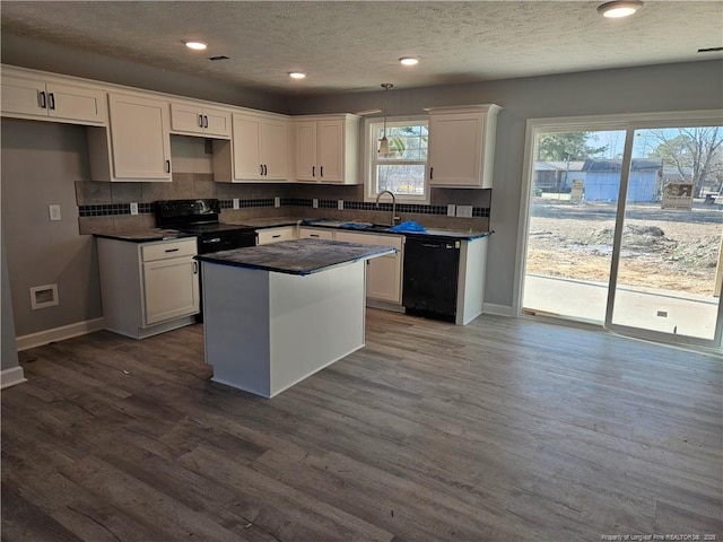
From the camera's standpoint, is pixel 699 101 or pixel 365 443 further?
pixel 699 101

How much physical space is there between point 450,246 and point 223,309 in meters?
2.40

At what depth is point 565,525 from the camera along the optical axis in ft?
6.62

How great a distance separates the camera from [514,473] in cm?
237

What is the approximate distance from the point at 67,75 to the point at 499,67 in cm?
367

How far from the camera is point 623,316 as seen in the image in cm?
456

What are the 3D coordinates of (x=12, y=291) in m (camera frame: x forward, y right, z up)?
(3.78, -2.78, -0.17)

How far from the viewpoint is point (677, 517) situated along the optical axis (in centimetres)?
207

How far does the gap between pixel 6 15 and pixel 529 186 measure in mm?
4453

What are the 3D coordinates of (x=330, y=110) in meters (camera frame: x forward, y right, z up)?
(5.99, -0.39, 2.04)

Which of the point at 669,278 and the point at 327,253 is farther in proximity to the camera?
the point at 669,278

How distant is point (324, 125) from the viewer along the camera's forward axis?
5.66 meters

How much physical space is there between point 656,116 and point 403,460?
3.72 m

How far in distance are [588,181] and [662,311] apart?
1.39m

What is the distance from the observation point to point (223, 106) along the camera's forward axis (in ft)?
16.3

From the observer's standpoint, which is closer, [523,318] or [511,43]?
[511,43]

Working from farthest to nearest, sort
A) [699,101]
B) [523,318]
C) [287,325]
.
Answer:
[523,318], [699,101], [287,325]

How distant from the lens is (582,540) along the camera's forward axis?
1933 millimetres

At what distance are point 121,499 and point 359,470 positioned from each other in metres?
1.10

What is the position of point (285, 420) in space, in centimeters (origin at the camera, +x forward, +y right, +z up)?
(285, -46, -90)

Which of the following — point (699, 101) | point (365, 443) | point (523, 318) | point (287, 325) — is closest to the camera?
point (365, 443)

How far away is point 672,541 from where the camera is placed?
1941mm

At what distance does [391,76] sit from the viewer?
4711 mm
